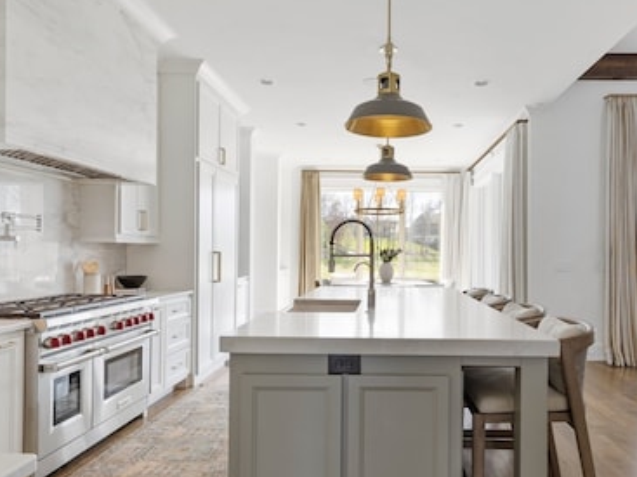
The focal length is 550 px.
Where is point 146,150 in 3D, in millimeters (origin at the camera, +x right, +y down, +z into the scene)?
(-1209, -635, 4064)

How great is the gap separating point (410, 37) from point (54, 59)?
7.44ft

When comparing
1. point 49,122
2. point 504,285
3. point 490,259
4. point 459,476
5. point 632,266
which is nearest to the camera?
point 459,476

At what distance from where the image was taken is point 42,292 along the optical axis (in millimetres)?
3818

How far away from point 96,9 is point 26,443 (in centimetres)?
240

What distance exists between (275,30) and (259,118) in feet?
8.66

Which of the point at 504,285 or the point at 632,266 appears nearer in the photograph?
the point at 632,266

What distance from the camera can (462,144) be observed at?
7696mm

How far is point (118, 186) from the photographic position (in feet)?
13.6

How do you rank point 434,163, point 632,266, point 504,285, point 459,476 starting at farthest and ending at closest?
point 434,163 > point 504,285 > point 632,266 > point 459,476

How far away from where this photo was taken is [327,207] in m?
10.1

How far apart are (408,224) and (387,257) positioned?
484 centimetres

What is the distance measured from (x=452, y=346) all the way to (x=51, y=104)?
2.41 metres

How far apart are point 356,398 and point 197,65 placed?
3.51 meters

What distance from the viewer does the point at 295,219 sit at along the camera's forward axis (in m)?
9.83

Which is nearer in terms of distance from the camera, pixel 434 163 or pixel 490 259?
pixel 490 259

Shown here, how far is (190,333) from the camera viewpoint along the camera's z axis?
476 cm

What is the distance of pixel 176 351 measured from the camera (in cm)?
447

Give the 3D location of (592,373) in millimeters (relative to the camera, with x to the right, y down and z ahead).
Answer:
(2651, 1306, 5022)

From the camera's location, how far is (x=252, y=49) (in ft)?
14.0

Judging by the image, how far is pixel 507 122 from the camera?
250 inches

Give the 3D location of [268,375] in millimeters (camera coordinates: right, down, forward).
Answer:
(-172, 490, 1988)
